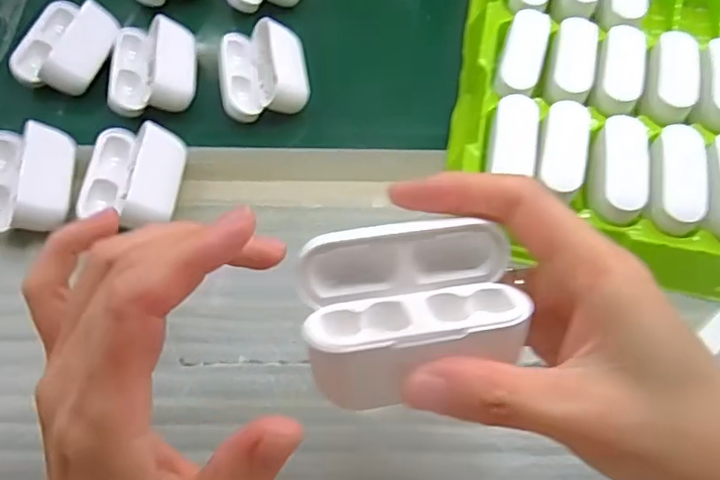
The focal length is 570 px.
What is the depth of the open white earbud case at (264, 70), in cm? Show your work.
Edges: (259, 20), (259, 117)
Real span ~ 6.3 cm
Span in pixels = 117 - 20 = 97 px
Distance = focal length * real span / span in pixels = 570 * 6.3 / 97 = 37.0 cm
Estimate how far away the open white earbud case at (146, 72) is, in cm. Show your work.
Edges: (160, 14), (160, 110)
Real span ~ 6.2 cm
Span in pixels = 110 - 14 = 96 px
Distance = focal length * real span / span in pixels = 570 * 6.2 / 96 = 36.8 cm
